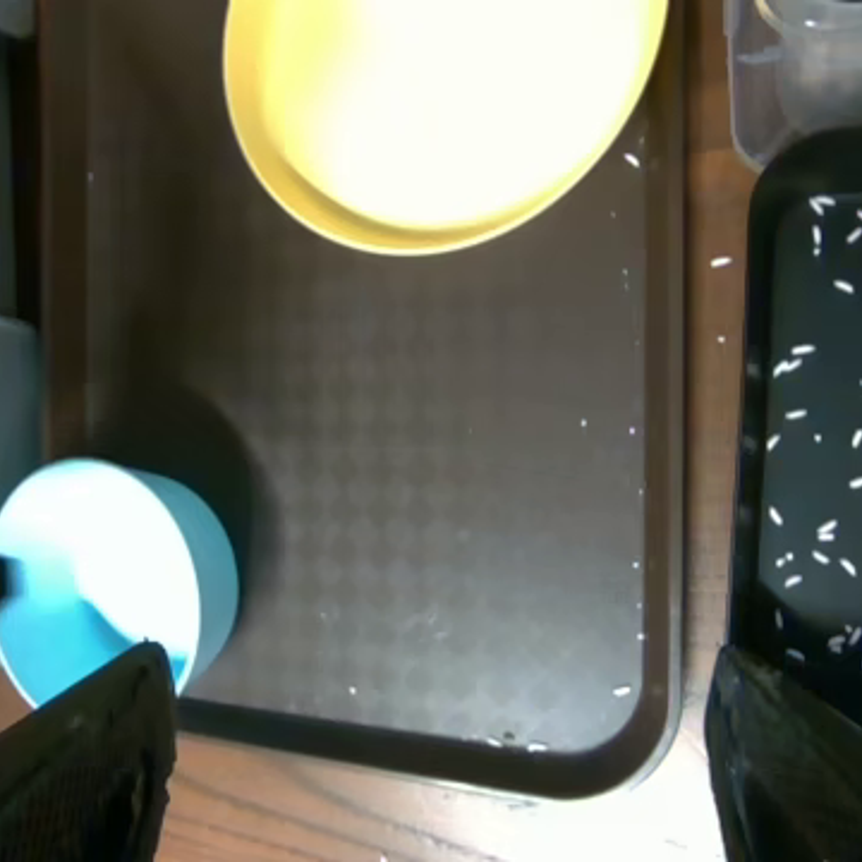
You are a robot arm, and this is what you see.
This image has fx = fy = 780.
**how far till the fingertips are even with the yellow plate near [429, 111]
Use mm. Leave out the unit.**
273

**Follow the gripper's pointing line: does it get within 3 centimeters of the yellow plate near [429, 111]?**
no

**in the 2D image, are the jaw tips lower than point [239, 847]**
no

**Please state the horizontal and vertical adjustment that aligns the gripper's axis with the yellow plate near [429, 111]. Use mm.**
left 2, up 57

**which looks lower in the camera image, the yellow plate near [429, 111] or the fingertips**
the fingertips

